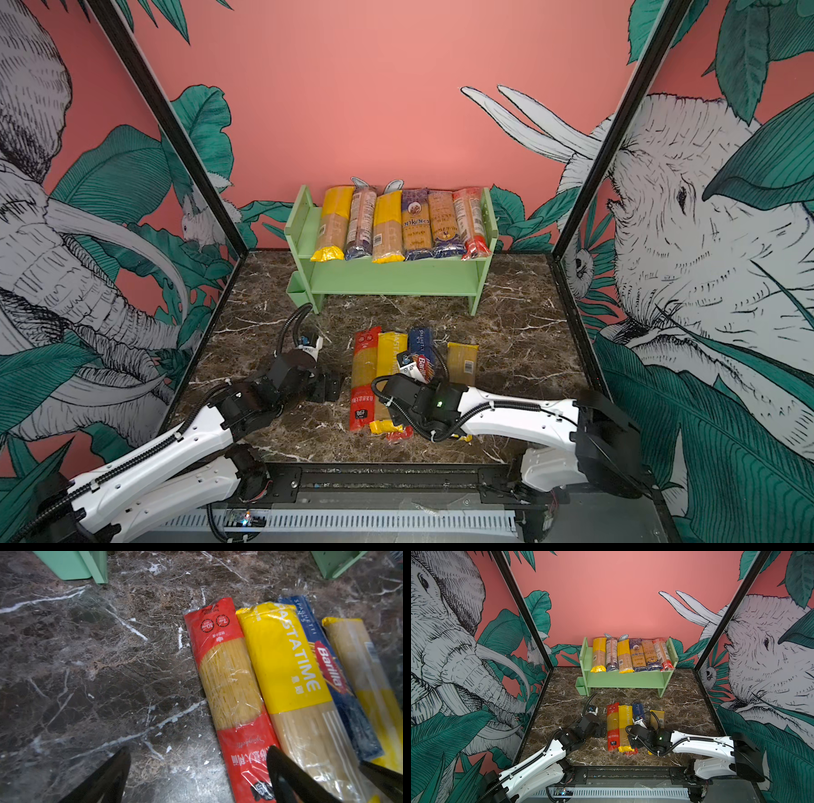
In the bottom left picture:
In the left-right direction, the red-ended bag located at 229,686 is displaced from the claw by 1.8 inches right.
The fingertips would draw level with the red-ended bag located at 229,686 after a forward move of 4.2 inches.
